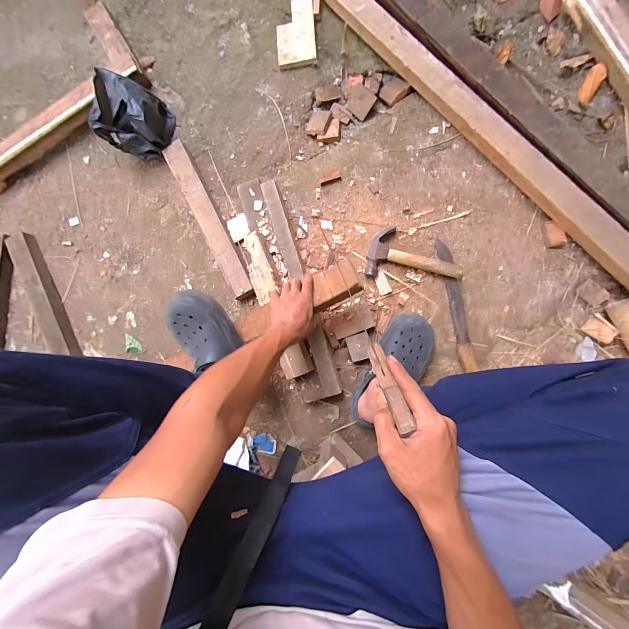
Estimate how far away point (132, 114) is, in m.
0.71
